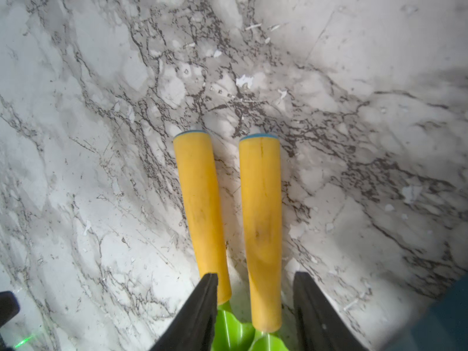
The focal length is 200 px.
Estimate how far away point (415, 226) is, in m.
0.107
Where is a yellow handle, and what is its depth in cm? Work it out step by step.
Pixel: (191, 143)
Endpoints: (187, 220), (220, 214)
Size in the image = √((220 - 187)² + (220 - 214)²) = 34 px
Actual size ≈ 2.0 cm
Depth = focal length · actual size / size in the image = 200 · 2.0 / 34 = 11.8 cm
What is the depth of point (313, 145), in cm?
12.2
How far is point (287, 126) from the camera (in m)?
0.127
